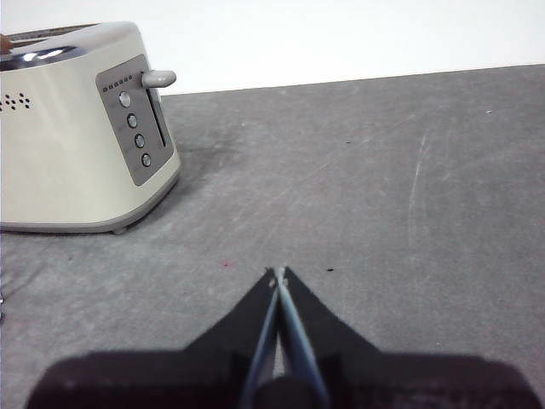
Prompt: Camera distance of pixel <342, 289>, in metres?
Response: I'd say 0.290 m.

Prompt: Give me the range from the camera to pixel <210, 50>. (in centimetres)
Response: I'd estimate 74.7 cm.

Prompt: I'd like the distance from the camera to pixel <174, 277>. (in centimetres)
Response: Approximately 32.7 cm.

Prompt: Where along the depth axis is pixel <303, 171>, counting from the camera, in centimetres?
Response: 45.5 cm.

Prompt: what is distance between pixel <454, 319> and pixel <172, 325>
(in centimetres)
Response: 19.6 cm

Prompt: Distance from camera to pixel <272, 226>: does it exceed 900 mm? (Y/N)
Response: N

